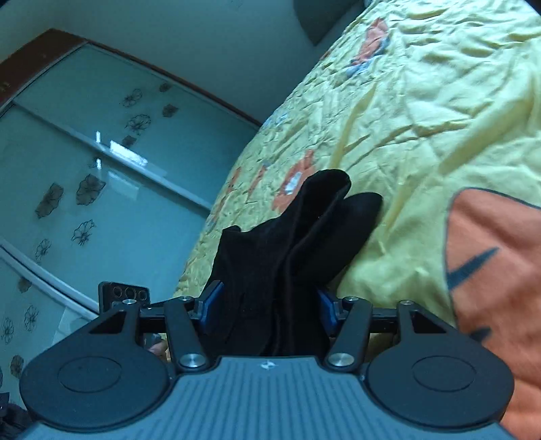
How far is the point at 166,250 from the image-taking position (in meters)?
1.17

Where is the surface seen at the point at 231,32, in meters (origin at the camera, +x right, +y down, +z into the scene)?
(-0.220, -1.176, 1.193)

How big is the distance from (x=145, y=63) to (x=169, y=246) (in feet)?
4.63

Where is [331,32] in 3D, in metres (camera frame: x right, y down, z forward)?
(0.343, -1.051, 1.041)

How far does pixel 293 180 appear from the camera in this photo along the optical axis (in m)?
0.34

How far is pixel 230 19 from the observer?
3.653ft

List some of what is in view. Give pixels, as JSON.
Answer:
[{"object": "pants", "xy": [304, 230]}]

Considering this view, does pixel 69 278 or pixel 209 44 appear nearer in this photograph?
pixel 69 278

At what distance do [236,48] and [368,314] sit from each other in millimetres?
1673

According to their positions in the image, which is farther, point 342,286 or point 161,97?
point 161,97

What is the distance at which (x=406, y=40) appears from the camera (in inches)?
8.32

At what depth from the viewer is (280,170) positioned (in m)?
0.42

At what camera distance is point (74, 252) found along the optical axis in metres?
0.93

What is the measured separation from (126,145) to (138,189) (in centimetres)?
28.4

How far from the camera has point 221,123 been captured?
1.61 metres

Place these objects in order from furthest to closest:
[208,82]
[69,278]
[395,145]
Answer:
1. [208,82]
2. [69,278]
3. [395,145]

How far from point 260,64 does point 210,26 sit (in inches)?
16.58

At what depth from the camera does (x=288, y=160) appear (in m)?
0.41
